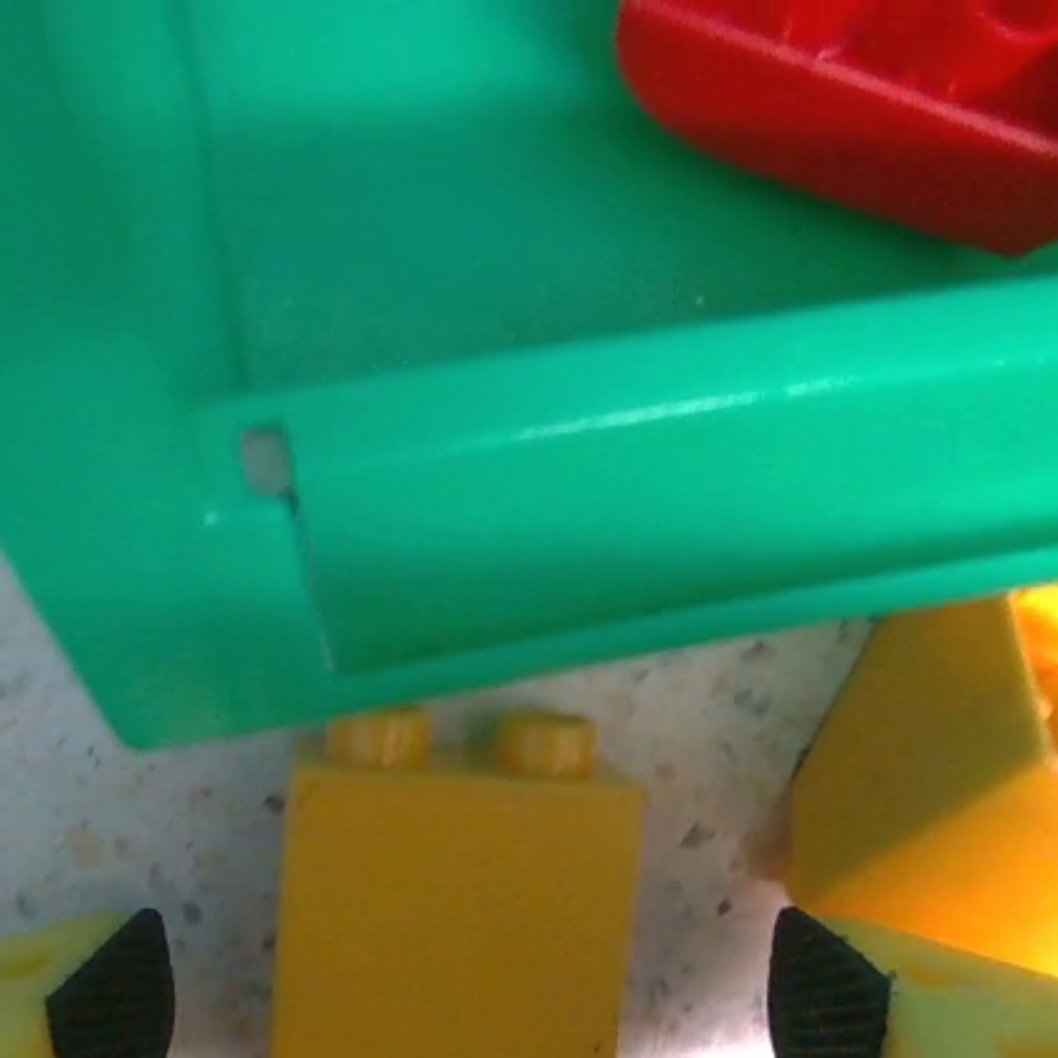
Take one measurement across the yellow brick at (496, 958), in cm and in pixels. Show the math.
Physical size ≈ 3.1 cm
Opposite edges: (275, 942), (626, 968)
Apparent size = sqrt((626 - 275)^2 + (968 - 942)^2) = 352 px
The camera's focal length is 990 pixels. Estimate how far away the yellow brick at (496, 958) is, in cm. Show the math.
Depth = focal length * physical size / apparent size = 990 * 3.1 / 352 = 8.7 cm
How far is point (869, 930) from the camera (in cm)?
8.4
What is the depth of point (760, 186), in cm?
10.0
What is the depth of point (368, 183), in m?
0.095
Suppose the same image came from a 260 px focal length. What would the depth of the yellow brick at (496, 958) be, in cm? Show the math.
Depth = focal length * physical size / apparent size = 260 * 3.1 / 352 = 2.3 cm
